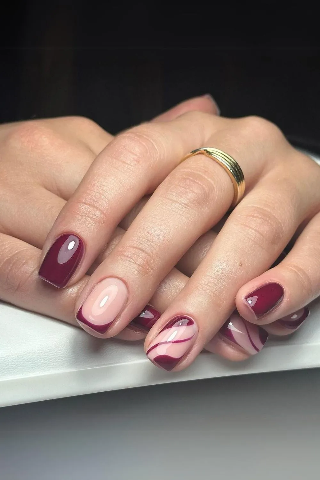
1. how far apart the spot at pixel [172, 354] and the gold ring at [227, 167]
58 millimetres
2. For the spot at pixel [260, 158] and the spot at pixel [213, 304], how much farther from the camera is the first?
38 millimetres
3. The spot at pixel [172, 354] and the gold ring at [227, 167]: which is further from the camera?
the gold ring at [227, 167]
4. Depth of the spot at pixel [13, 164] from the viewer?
212 millimetres
